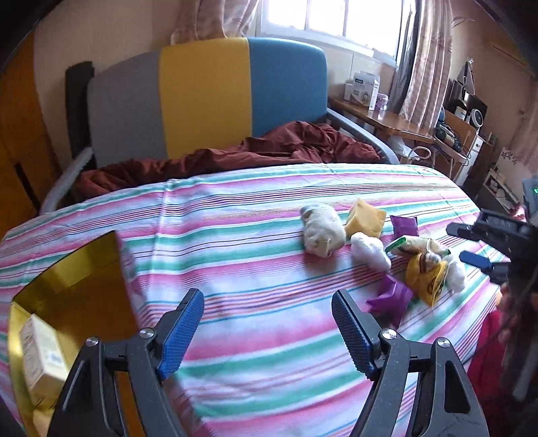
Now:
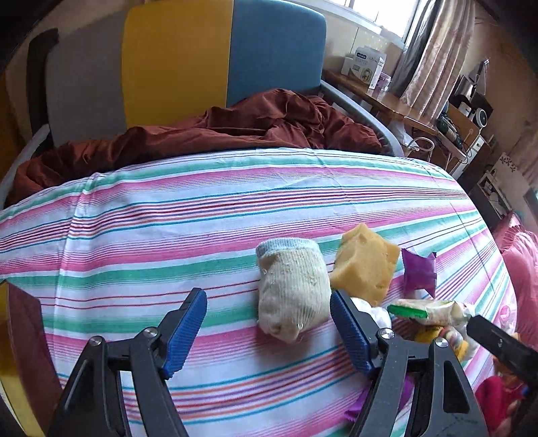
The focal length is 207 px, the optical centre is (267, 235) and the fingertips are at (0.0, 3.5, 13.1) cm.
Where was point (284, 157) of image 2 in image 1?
[307, 168]
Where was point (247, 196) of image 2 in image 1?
[287, 190]
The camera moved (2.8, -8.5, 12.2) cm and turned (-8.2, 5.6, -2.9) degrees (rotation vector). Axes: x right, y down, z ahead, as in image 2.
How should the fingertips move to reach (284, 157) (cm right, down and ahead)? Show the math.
Match in image 1: (307, 168)
Lens distortion: too large to triangulate
Depth ~ 27.7 cm
Right of the camera ~ 2.4 cm
Down from the camera ~ -11.1 cm
From the fingertips = (right, down, depth) - fingertips = (2.4, -11.1, 27.7) - (0.0, 3.5, 13.1) = (2.4, -14.6, 14.6) cm
If I closed now, would that point be between the fingertips? no
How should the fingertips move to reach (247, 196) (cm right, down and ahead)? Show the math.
Match in image 1: (287, 190)
Lens distortion: small
With the camera's turn undone = (287, 190) rotated by (8.2, -5.6, 2.9) degrees = (270, 159)
Shift in y = 159 - 196 = -37 px
Pixels from centre = 159 - 235 = -76 px
Depth = (focal length * move down - pixels from centre * move ahead) / shift = (207 * (-8.5) - (-76) * 12.2) / (-37) = (-1759.5 - (-927.2)) / (-37) = -832.3 / (-37) = 22.5 cm
Right of the camera = (x - centre x) * depth / focal length = (247 - 267) * 22.5 / 207 = -2.2 cm
Down from the camera = (y - centre y) * depth / focal length = (196 - 235) * 22.5 / 207 = -4.2 cm
From the fingertips = (right, down, depth) - fingertips = (-2.2, -4.2, 22.5) - (0.0, 3.5, 13.1) = (-2.2, -7.7, 9.4) cm
If I closed now, would that point be between the fingertips? no
